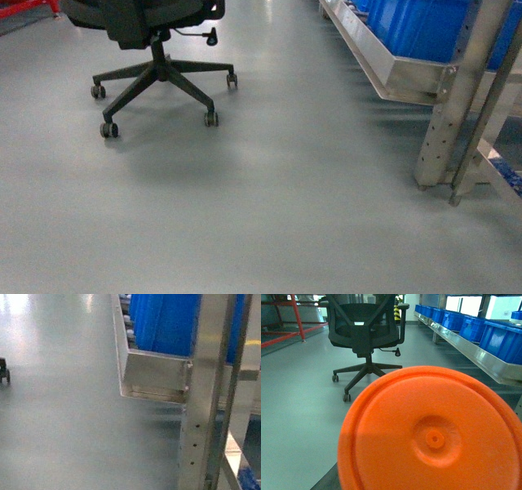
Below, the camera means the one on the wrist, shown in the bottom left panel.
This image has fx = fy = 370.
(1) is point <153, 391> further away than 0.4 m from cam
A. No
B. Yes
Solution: B.
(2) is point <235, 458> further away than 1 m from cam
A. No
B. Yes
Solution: A.
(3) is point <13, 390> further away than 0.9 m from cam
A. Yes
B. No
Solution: A.
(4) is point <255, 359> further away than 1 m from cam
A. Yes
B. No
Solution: B.
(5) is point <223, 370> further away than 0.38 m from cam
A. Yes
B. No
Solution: A.
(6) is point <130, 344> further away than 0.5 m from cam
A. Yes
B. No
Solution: A.
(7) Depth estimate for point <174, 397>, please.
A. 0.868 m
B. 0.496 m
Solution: A.
